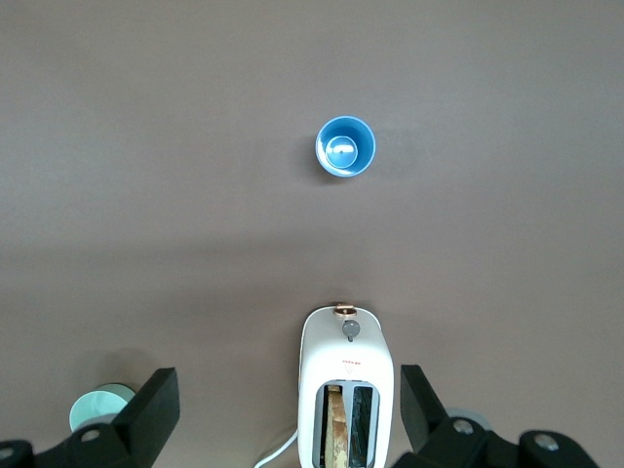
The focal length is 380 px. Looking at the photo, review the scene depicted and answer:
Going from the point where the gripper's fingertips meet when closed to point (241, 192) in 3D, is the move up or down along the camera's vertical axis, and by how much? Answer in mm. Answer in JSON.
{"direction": "up", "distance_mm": 133}

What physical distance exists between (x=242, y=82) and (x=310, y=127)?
132 mm

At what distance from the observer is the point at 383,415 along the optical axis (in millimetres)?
524

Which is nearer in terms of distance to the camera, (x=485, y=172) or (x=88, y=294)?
(x=485, y=172)

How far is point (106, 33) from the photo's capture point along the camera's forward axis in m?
0.607

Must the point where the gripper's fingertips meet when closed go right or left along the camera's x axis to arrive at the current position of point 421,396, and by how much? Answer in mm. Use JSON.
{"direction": "right", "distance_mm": 46}

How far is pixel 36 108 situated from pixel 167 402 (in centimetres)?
69.8

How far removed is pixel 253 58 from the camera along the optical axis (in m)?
0.607

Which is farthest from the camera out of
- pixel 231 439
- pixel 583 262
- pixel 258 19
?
pixel 231 439

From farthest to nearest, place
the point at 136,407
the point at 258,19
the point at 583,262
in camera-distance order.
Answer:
1. the point at 583,262
2. the point at 258,19
3. the point at 136,407

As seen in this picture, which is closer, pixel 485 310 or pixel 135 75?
pixel 135 75

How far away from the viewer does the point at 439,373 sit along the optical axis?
67.9cm

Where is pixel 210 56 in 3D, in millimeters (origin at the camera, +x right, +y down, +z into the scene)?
(-169, -291, 608)

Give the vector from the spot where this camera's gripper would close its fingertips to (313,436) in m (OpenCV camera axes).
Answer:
(0.009, 0.227, 0.371)

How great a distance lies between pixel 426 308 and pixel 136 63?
0.639 m

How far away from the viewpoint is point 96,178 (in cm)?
64.4

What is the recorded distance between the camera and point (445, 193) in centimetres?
63.1

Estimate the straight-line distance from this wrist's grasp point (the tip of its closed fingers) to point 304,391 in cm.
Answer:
39.4

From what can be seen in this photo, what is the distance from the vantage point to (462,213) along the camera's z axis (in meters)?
0.635

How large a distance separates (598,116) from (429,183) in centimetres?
28.8

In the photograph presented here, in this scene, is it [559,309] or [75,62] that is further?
[559,309]

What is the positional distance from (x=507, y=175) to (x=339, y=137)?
286 mm

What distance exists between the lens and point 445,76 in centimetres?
60.2

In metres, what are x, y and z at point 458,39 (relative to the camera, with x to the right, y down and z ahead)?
(0.229, -0.311, 0.593)

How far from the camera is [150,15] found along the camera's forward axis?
601 mm

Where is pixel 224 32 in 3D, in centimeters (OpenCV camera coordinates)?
(-14.4, -32.6, 60.2)

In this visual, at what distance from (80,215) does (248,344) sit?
0.372m
